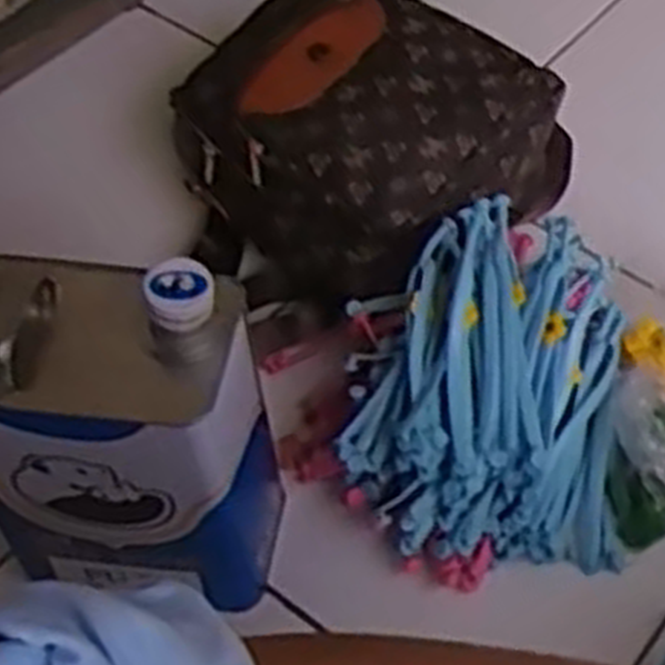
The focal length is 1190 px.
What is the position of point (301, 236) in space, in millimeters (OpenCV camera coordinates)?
(-23, -75, 931)

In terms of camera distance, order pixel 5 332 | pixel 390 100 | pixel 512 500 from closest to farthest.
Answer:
pixel 5 332 < pixel 512 500 < pixel 390 100

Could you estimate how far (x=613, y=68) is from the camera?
1.127 meters

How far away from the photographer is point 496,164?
2.993 feet

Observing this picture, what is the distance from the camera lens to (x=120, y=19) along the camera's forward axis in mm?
1165

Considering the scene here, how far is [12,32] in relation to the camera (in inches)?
44.05

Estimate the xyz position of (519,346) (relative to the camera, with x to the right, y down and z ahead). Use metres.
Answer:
(0.129, 0.010, 0.815)

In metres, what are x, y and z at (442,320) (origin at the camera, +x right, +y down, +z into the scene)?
(0.078, -0.009, 0.831)

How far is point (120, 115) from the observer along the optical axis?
3.496 ft

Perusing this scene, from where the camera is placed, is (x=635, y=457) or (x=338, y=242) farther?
(x=338, y=242)

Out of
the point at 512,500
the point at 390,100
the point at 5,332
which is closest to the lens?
the point at 5,332

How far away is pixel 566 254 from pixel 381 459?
0.636ft

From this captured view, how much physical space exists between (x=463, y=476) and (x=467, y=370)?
0.072 m

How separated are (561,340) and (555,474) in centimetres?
9.3

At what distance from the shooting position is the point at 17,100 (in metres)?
1.083

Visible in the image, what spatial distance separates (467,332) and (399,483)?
11.3 centimetres

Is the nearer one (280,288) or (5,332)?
(5,332)

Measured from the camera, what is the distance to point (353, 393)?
0.848m

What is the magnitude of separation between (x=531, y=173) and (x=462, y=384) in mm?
242

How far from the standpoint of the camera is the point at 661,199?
102.3 cm

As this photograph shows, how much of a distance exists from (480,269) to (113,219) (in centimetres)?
34.5

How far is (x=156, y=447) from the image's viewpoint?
26.51 inches
